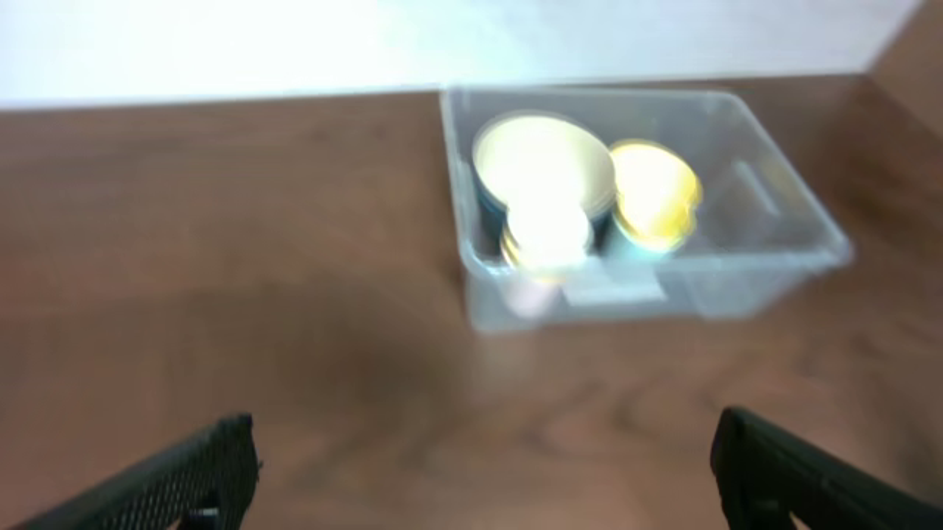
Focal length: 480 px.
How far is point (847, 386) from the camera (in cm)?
52.8
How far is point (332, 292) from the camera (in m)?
0.54
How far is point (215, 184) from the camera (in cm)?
61.5
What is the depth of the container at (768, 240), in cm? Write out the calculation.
True span ≈ 28.0 cm
Opposite edges: (641, 91), (654, 316)
Apparent span = √((654 - 641)² + (316 - 91)²) = 225 px
Depth = focal length · true span / apparent span = 480 · 28.0 / 225 = 59.7 cm
